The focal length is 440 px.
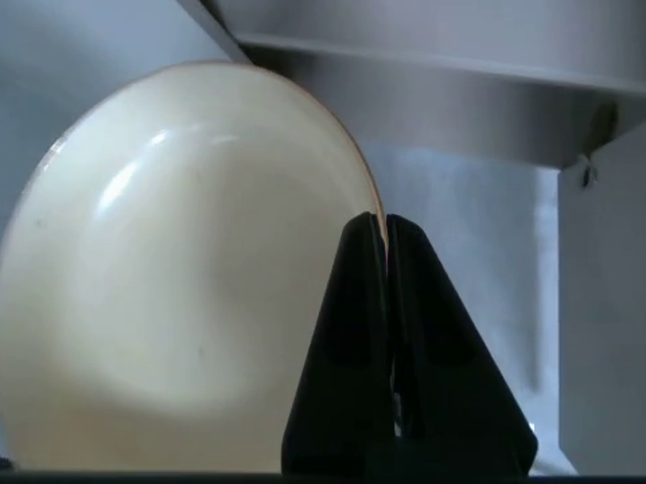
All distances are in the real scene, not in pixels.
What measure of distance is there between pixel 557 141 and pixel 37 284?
0.632 m

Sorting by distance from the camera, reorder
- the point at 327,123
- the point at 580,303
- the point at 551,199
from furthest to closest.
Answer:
the point at 551,199 > the point at 580,303 > the point at 327,123

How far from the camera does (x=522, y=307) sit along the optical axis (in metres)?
0.726

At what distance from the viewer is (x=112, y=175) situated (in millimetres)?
183

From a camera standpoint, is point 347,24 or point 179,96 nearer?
point 179,96

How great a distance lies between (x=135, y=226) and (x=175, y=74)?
0.204 feet

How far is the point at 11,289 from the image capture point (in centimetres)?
16.6

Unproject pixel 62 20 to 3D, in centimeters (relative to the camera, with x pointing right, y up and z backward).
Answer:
(-21.5, 18.4, -37.9)

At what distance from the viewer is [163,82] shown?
0.549 feet

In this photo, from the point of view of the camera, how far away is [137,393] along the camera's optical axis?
0.560 feet

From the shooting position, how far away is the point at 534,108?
609mm

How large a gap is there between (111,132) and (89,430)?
111 millimetres

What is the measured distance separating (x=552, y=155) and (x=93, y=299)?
0.612 meters

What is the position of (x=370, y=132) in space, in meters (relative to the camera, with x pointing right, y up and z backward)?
(0.074, 0.168, -0.673)

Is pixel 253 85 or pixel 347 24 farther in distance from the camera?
pixel 347 24

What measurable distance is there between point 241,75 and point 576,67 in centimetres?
31.5

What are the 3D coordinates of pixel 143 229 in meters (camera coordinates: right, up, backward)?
(-0.072, 0.005, -0.183)

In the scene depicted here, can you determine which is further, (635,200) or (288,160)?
(635,200)

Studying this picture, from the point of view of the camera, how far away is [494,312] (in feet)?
2.416

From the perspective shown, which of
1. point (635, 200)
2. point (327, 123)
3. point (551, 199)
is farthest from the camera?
point (551, 199)

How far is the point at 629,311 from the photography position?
390 mm

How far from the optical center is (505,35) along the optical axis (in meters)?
0.362

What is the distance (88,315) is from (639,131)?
17.25 inches
